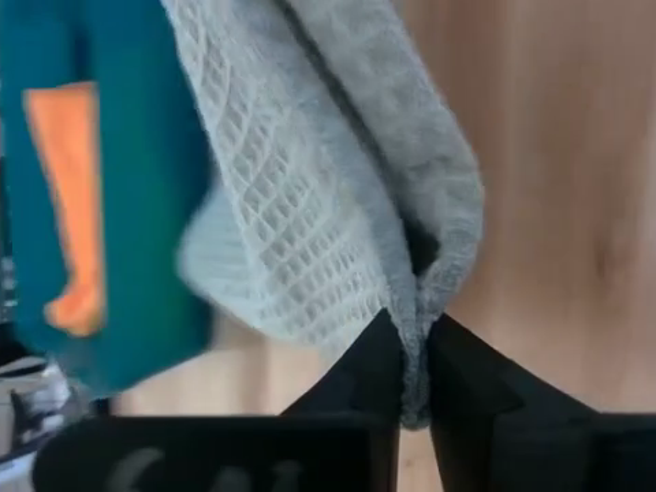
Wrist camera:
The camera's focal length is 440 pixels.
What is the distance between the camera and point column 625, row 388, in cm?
That's 12.7 cm.
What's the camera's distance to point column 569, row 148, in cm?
Depth: 13.5 cm.
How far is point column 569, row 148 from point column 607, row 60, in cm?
Somewhere around 2.7 cm.
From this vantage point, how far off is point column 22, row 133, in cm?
It's roughly 35.3 cm from the lens.
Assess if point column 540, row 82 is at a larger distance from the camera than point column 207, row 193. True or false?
false
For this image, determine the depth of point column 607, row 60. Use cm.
I'd say 12.6 cm.
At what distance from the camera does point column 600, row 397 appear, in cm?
Its depth is about 13.2 cm.
